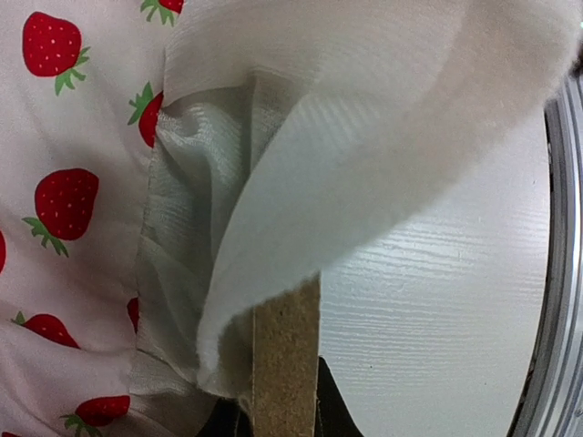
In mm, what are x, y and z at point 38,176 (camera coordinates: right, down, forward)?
(-216, -33, 216)

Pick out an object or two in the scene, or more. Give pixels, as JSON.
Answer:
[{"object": "wooden side rail", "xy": [285, 355]}]

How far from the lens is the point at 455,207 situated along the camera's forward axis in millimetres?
204

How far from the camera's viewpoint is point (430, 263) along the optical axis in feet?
0.649

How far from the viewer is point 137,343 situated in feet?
0.765

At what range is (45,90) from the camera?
0.720 feet

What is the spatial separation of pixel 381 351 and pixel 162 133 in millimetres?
243

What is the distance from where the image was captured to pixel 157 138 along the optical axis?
0.819 feet

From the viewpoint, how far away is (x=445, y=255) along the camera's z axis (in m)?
0.199

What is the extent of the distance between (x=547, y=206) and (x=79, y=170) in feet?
1.380

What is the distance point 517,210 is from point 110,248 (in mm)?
348

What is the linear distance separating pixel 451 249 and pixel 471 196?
0.149 feet

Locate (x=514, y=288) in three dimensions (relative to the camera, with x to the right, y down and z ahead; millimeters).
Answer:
(190, 62, 201)

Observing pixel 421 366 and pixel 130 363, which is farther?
pixel 130 363

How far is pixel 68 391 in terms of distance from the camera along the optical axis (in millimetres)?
194

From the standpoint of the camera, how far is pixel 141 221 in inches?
9.85

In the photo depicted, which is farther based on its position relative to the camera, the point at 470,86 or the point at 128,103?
the point at 470,86

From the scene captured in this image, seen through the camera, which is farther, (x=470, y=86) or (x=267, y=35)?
(x=470, y=86)
